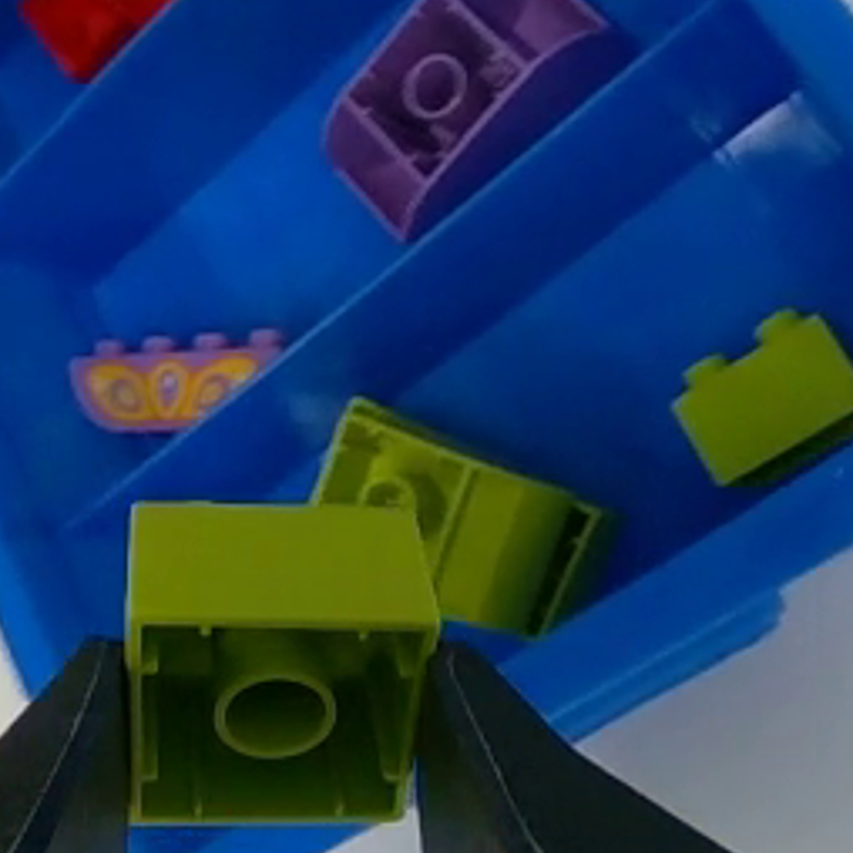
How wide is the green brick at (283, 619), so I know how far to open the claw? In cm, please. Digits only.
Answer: 3.1
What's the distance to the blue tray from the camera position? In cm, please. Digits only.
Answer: 32.8
